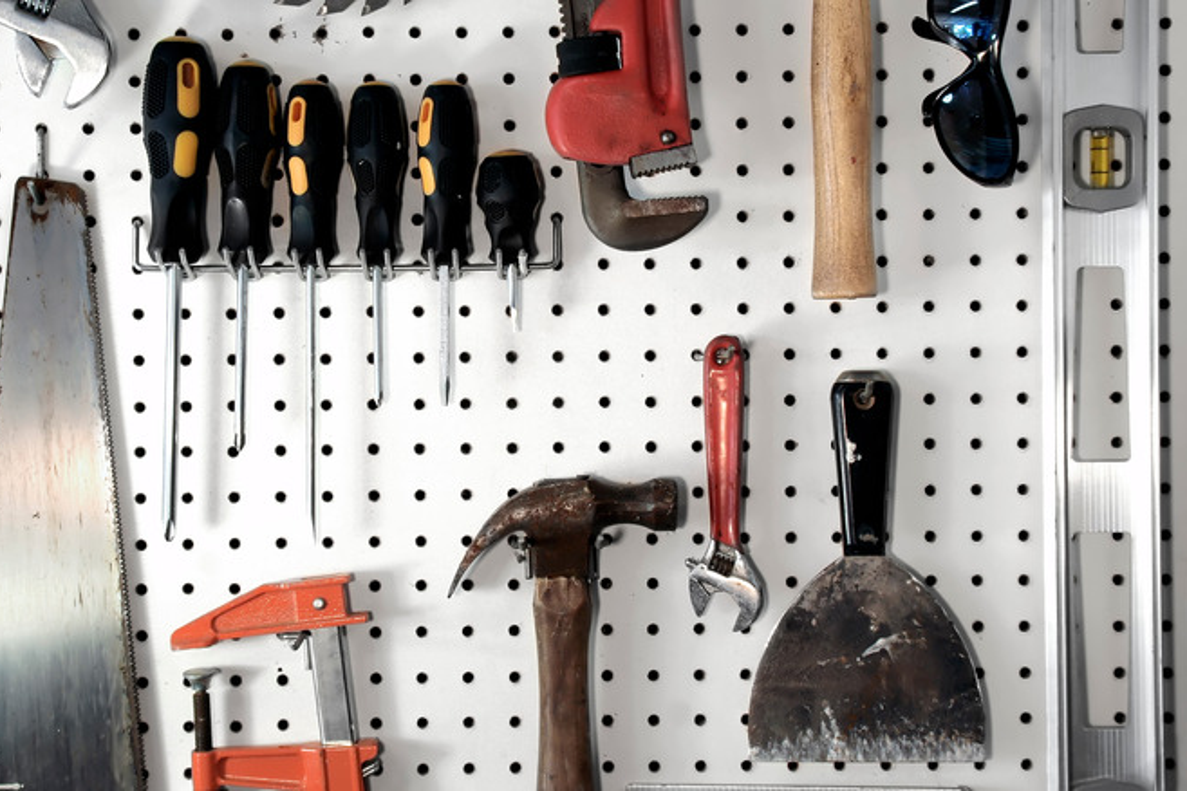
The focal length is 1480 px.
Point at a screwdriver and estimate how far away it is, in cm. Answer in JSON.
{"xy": [176, 203], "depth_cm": 77.9}
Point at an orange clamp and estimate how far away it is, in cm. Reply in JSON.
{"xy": [275, 613], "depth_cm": 80.0}
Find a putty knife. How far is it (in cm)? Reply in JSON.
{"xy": [866, 629], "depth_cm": 80.3}
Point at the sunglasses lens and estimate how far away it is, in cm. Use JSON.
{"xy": [978, 127], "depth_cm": 79.0}
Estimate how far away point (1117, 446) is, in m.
0.820
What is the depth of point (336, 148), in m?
0.786
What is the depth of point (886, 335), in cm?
81.9
